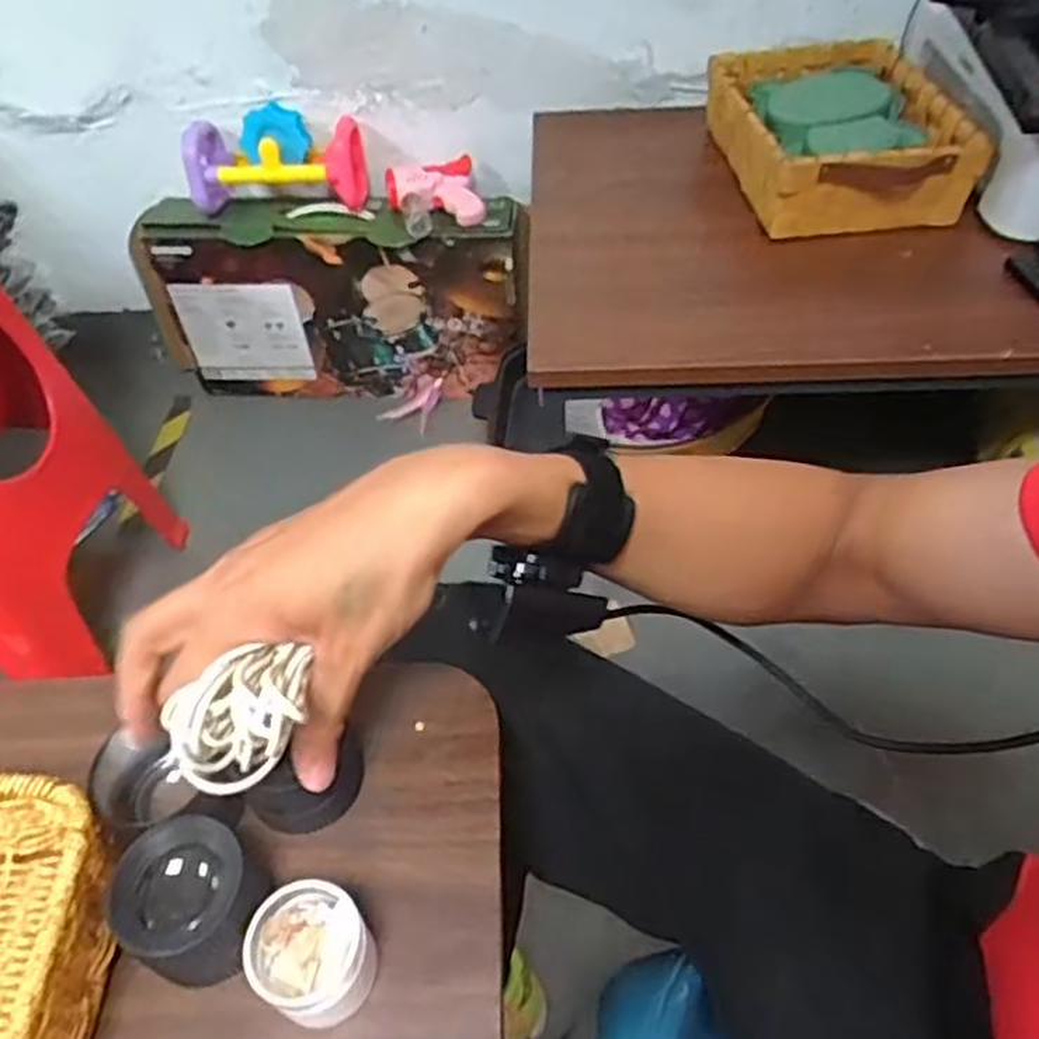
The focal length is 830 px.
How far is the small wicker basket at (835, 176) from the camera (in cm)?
105.2
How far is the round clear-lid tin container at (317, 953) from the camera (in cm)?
32.4
